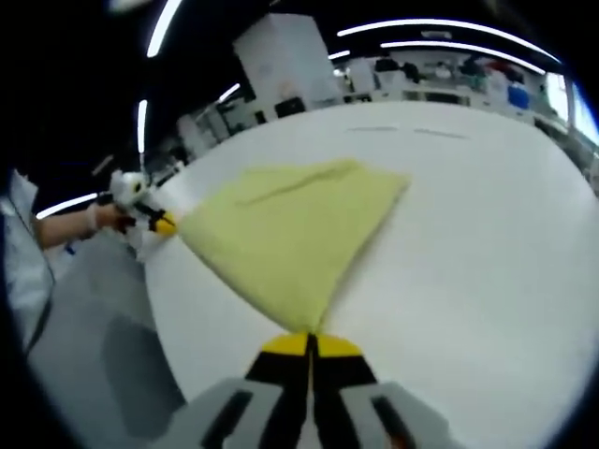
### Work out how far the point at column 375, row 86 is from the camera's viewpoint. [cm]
Depth: 171.1 cm.

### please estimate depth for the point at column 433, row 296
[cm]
Roughly 11.1 cm.

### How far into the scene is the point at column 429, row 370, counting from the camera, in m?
Roughly 0.079 m.

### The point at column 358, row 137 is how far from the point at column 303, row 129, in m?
That's roughly 0.328 m.

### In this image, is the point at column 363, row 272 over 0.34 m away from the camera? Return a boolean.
False

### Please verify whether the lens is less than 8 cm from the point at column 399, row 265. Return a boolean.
False

